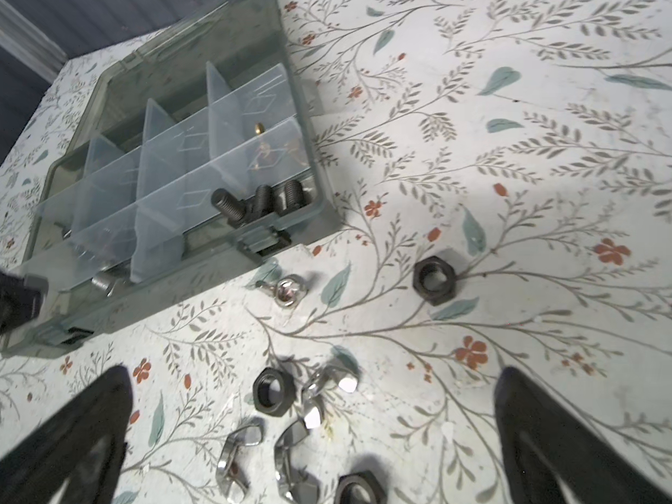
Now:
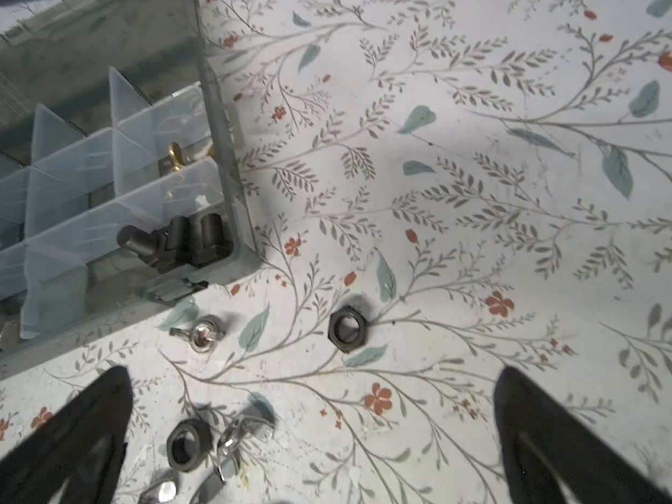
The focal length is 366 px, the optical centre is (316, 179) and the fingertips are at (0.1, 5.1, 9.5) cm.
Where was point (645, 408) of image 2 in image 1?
out of view
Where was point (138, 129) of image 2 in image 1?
[228, 111]
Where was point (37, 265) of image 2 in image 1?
[144, 224]
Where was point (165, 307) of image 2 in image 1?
[251, 265]
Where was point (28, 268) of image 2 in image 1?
[137, 226]
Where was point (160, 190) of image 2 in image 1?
[247, 154]
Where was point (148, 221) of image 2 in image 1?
[237, 189]
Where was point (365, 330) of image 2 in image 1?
[454, 283]
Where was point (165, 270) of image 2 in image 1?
[252, 221]
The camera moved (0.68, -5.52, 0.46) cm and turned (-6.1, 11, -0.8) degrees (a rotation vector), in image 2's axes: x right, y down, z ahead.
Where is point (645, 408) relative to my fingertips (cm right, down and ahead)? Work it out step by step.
Same point in image 1: out of view, so can't triangulate
Estimated depth ≈ 18.8 cm
Right of the camera ≈ 17.0 cm
Down from the camera ≈ 11.0 cm
From the fingertips = (right, down, depth) - fingertips = (17.0, 11.0, 18.8) - (0.1, 5.1, 9.5) = (16.9, 5.9, 9.3) cm
Between the fingers? no
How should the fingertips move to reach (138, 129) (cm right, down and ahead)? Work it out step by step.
Same point in image 1: (228, 111)
Lens distortion: small
With the camera's turn undone = (228, 111) rotated by (6.1, -11, 0.8) degrees = (147, 61)
Shift in y = 61 - 129 = -68 px
Pixels from centre = 61 - 179 = -118 px
Depth = (focal length · move down - pixels from centre · move ahead) / shift = (366 · (-5.52) - (-118) · 0.46) / (-68) = (-2020.32 - (-54.28)) / (-68) = -1966.04 / (-68) = 28.9 cm
Right of the camera ≈ -14.1 cm
Down from the camera ≈ -3.7 cm
From the fingertips = (right, down, depth) - fingertips = (-14.1, -3.7, 28.9) - (0.1, 5.1, 9.5) = (-14.2, -8.8, 19.4) cm
Between the fingers? no
